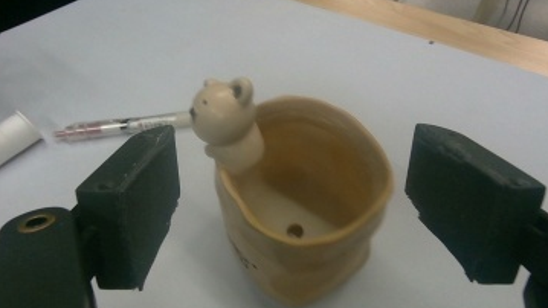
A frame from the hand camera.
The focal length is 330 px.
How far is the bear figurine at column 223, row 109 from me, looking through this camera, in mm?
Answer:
approximately 122 millimetres
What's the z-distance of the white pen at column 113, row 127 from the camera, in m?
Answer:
approximately 0.252 metres
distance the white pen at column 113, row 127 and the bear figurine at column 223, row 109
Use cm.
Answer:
approximately 16.6 centimetres
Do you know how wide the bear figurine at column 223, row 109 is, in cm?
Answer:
approximately 2.3 centimetres
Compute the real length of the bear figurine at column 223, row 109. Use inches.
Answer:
approximately 1.5 inches
